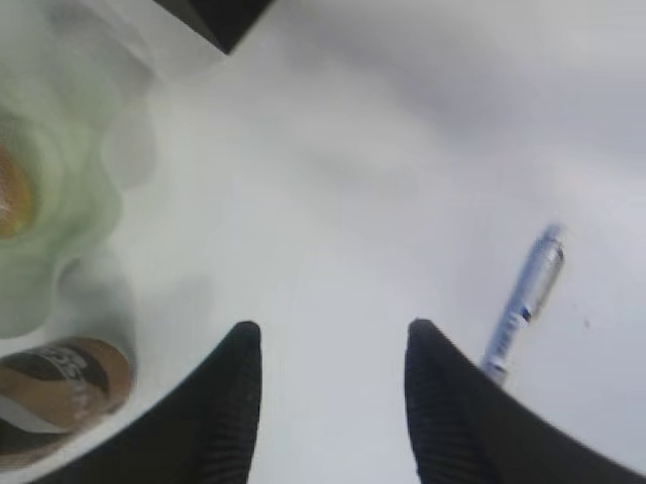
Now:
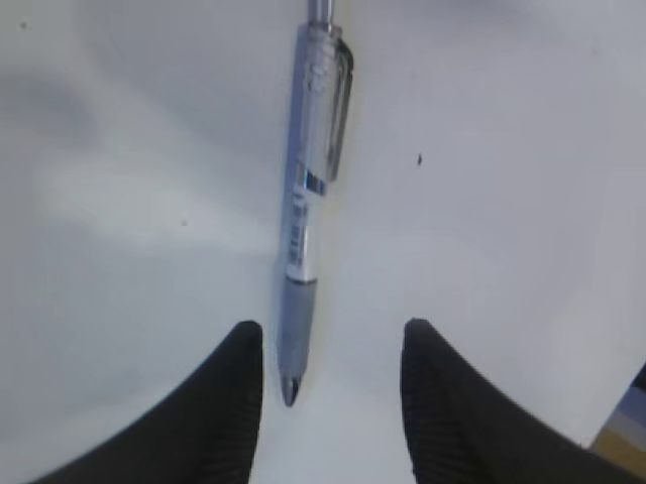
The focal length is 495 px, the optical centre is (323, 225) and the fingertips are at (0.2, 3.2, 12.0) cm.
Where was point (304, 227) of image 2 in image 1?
[512, 336]
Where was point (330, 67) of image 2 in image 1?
[553, 259]
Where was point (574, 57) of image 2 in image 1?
out of view
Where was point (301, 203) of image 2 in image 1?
[514, 322]
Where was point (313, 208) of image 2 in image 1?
[520, 327]
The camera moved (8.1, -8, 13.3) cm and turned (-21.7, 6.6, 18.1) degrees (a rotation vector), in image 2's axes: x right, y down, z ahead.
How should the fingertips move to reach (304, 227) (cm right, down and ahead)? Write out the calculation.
Same point in image 1: (512, 336)
Lens distortion: small
Corrected for the turn = (512, 336) rotated by (21.7, -6.6, -18.1) degrees = (446, 95)
Parallax in x = 446 - 304 = 142 px
Pixels from centre = 446 - 323 = 123 px
Depth = (focal length * move right - pixels from centre * move ahead) / parallax = (495 * 8.1 - 123 * 13.3) / 142 = (4009.5 - 1635.9) / 142 = 2373.6 / 142 = 16.7 cm
Right of the camera = (x - centre x) * depth / focal length = (304 - 323) * 16.7 / 495 = -0.6 cm
Down from the camera = (y - centre y) * depth / focal length = (227 - 225) * 16.7 / 495 = 0.1 cm
From the fingertips = (right, down, depth) - fingertips = (-0.6, 0.1, 16.7) - (0.2, 3.2, 12.0) = (-0.8, -3.1, 4.7) cm
Between the fingers? no
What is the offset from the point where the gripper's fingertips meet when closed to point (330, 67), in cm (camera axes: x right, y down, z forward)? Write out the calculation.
Same point in image 1: (553, 259)
Lens distortion: small
Corrected for the turn = (553, 259) rotated by (21.7, -6.6, -18.1) degrees = (470, 4)
Parallax in x = 470 - 330 = 140 px
Pixels from centre = 470 - 323 = 147 px
Depth = (focal length * move right - pixels from centre * move ahead) / parallax = (495 * 8.1 - 147 * 13.3) / 140 = (4009.5 - 1955.1) / 140 = 2054.4 / 140 = 14.7 cm
Right of the camera = (x - centre x) * depth / focal length = (330 - 323) * 14.7 / 495 = 0.2 cm
Down from the camera = (y - centre y) * depth / focal length = (67 - 225) * 14.7 / 495 = -4.7 cm
From the fingertips = (right, down, depth) - fingertips = (0.2, -4.7, 14.7) - (0.2, 3.2, 12.0) = (0.0, -7.9, 2.7) cm
Between the fingers? no
